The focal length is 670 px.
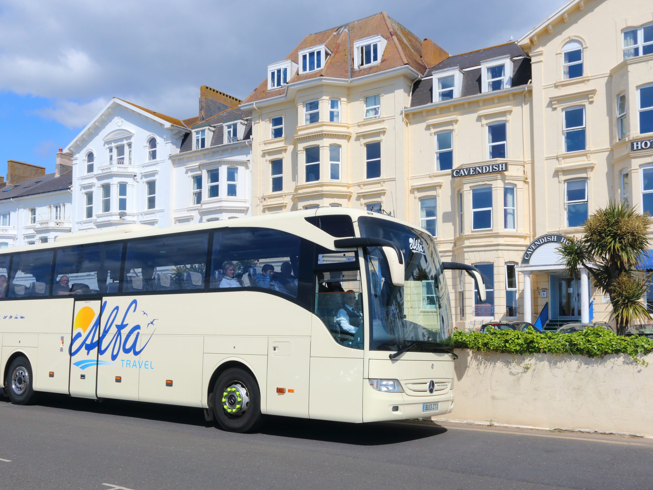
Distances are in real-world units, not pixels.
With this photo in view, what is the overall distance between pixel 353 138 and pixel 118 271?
23176mm

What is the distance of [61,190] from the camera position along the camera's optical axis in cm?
4825

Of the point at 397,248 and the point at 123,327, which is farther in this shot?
the point at 123,327

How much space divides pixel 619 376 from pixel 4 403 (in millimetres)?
13055

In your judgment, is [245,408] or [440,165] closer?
[245,408]

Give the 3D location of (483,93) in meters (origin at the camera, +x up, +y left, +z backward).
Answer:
(7.04, -7.29, -30.99)

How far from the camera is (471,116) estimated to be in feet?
104

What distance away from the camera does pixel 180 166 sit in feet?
135

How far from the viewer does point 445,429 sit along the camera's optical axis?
1130 centimetres

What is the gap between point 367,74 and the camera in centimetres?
3463

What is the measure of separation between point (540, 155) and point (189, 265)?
21548 millimetres

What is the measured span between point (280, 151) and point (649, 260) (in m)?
19.9

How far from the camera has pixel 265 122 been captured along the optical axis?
3802 cm

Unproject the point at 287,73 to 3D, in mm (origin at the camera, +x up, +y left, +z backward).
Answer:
(9653, 2179, -37781)

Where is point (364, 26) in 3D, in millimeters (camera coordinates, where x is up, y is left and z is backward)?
(12201, -2108, -37382)

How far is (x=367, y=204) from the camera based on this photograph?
112ft

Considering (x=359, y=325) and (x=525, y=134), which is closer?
(x=359, y=325)

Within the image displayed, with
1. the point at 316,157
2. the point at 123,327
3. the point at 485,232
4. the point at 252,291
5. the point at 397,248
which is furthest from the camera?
the point at 316,157

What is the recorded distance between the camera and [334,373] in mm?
9687

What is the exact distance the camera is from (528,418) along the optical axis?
437 inches

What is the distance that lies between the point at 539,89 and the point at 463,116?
3800mm

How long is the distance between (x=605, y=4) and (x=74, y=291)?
2465 cm

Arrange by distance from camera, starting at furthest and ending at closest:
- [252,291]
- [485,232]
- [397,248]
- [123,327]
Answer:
[485,232], [123,327], [252,291], [397,248]
